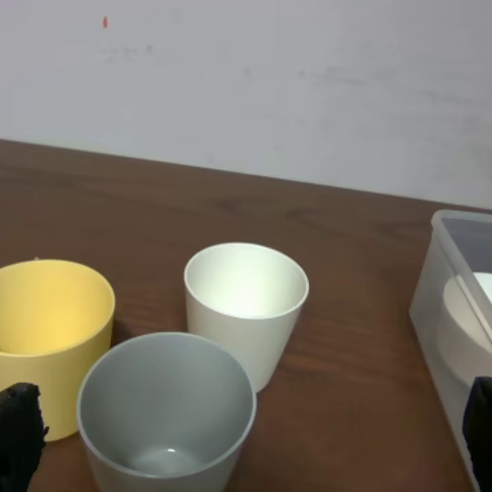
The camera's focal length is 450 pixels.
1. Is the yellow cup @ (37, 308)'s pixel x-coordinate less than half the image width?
yes
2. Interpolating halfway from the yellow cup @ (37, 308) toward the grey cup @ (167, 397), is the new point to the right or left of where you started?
right
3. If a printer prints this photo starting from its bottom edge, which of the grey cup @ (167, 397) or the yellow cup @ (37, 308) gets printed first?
the grey cup
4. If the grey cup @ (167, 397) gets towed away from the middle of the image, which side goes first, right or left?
left
